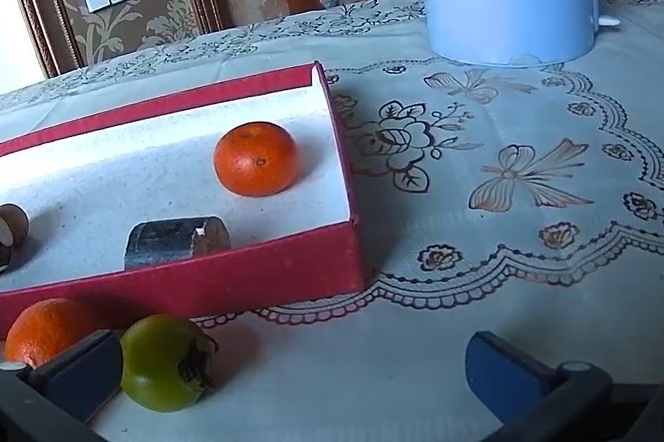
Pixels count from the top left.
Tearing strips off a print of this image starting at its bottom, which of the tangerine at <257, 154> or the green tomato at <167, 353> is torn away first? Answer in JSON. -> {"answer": "the green tomato"}
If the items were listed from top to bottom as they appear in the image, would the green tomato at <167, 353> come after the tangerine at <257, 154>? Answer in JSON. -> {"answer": "yes"}
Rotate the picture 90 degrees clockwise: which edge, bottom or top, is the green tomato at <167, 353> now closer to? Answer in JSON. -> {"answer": "top"}
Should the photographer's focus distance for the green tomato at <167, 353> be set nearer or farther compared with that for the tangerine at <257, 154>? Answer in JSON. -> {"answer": "nearer"}
